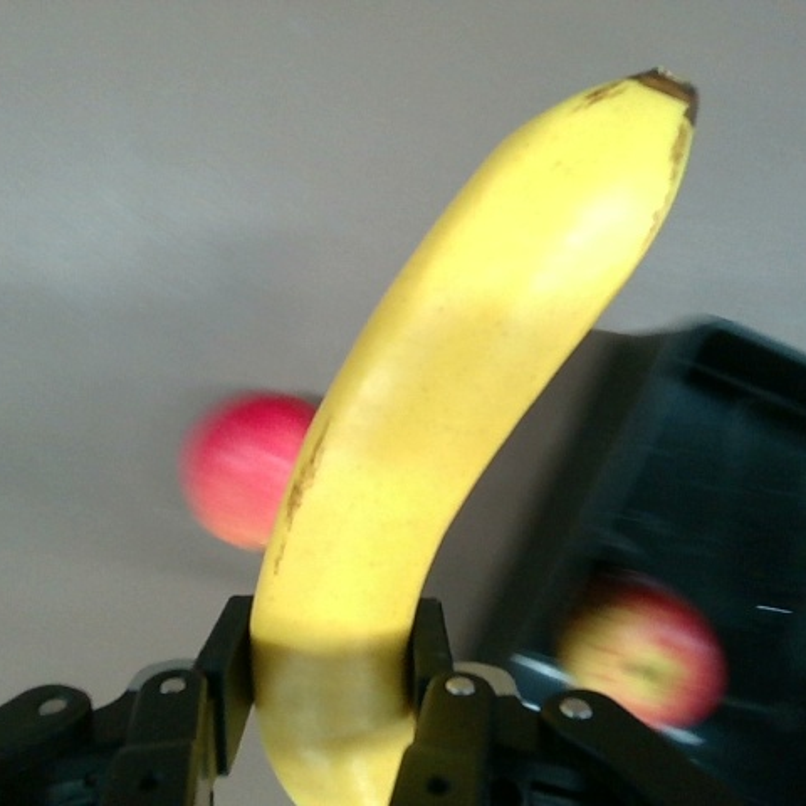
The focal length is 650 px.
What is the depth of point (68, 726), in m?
0.105
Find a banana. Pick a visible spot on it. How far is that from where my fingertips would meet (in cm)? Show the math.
Where the fingertips would meet: at (332, 656), depth ≈ 16.4 cm
Banana: at (469, 387), depth ≈ 11.8 cm
Forward = object depth - fingertip depth = 11.8 - 16.4 = -4.6 cm
Right of the fingertips ≈ 2.8 cm
Down from the fingertips ≈ -6.6 cm
Distance = √(forward² + right² + down²) = √((-4.6)² + 2.8² + (-6.6)²) = 8.5 cm
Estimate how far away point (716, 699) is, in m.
0.375
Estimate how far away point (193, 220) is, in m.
0.345
